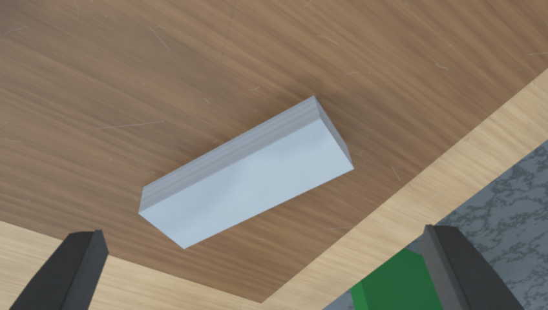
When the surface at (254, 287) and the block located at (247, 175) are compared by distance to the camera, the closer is the block located at (247, 175).
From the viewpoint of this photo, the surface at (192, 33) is 20.5 centimetres away.
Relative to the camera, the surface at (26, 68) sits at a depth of 20.9 centimetres.
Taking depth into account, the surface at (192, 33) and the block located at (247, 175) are 7.9 centimetres apart.
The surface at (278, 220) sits 29.6 centimetres from the camera.
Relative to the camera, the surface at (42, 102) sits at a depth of 22.2 centimetres.
